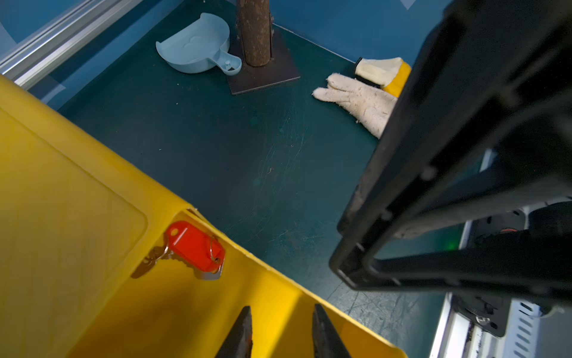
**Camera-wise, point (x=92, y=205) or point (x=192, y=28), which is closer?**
I'd say point (x=92, y=205).

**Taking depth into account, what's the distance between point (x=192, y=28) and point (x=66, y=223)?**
roughly 46.6 cm

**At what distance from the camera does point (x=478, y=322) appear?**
The camera is 27.2 cm from point (x=478, y=322).

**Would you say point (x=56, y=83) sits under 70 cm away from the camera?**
Yes.

